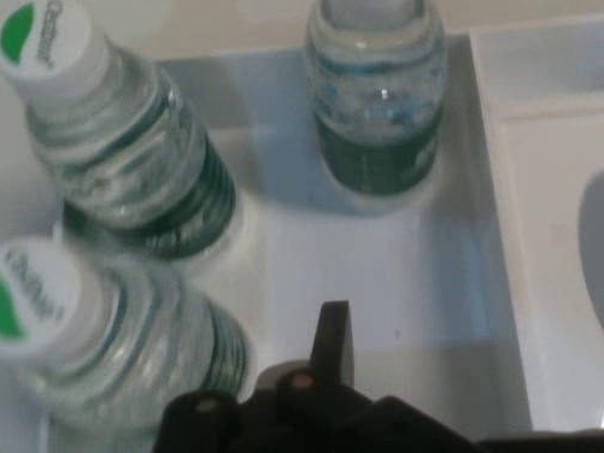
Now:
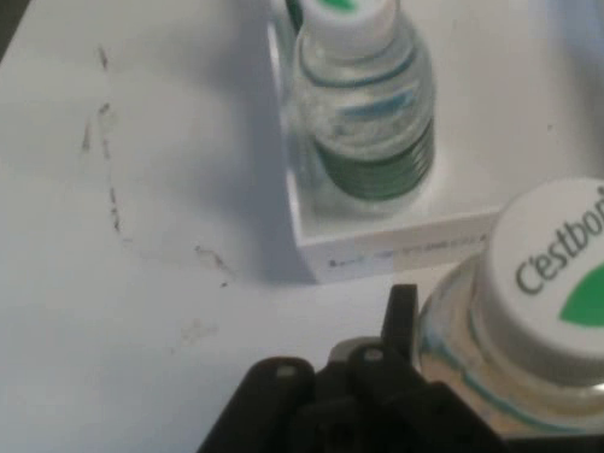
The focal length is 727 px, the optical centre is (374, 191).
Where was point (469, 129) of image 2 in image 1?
[307, 327]
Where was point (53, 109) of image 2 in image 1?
out of view
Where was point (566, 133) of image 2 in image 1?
[413, 338]
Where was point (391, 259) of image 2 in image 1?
out of view
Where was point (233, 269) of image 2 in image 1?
out of view
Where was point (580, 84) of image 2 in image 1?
[435, 282]
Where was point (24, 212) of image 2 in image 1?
out of view
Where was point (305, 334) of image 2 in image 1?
out of view
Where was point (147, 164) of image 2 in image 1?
out of view
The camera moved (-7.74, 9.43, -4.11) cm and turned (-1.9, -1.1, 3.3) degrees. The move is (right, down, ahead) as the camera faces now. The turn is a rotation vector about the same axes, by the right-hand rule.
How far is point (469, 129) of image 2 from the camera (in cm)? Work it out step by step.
Same point in image 1: (307, 327)
Lens distortion: small
With the camera's turn undone = (307, 327) rotated by (1.9, 1.1, -3.3) degrees = (329, 305)
Disparity in y = 305 − 129 = 176 px
Pixels from centre = 305 − 191 = 114 px
Depth = (focal length × move down − pixels from centre × move ahead) / disparity = (727 × 9.43 − 114 × (-4.11)) / 176 = (6855.61 − (-468.54)) / 176 = 7324.15 / 176 = 41.6 cm
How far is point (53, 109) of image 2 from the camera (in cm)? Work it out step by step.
Same point in image 1: out of view, so can't triangulate
Depth ≈ 43.2 cm
